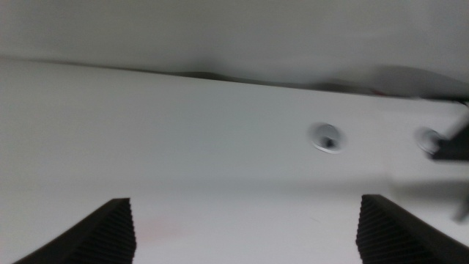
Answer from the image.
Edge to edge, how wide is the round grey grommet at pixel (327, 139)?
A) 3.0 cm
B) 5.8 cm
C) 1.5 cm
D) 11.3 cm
B

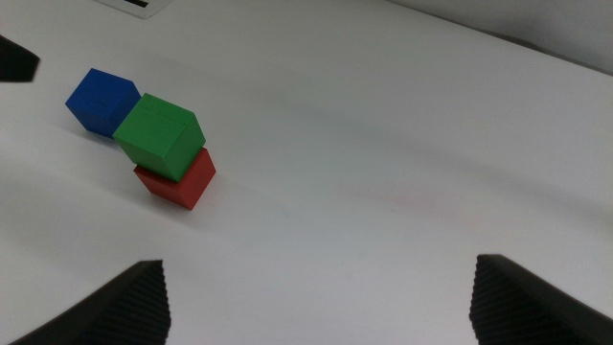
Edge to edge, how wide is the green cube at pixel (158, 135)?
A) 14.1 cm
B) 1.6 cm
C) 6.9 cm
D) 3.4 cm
C

